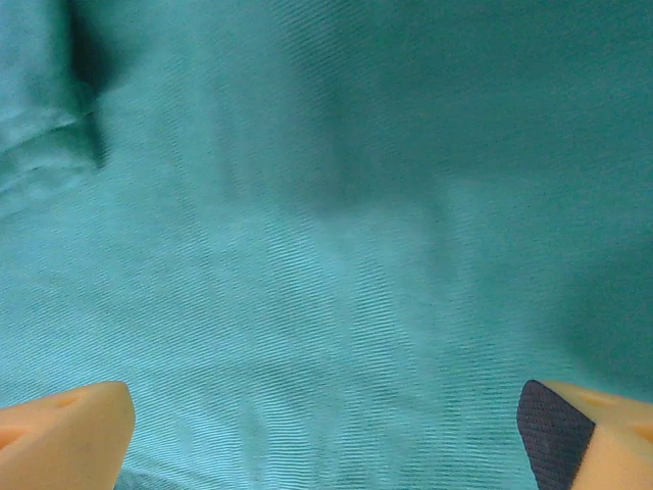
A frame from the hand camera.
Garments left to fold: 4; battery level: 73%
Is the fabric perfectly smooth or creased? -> The fabric is slightly creased, with a fold at the top left.
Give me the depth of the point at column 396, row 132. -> 138 mm
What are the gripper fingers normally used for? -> They are used for grasping and holding objects.
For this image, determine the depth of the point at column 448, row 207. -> 136 mm
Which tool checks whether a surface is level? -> A spirit level
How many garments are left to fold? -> 4 garments
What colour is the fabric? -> Teal green
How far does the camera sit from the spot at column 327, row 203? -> 149 mm
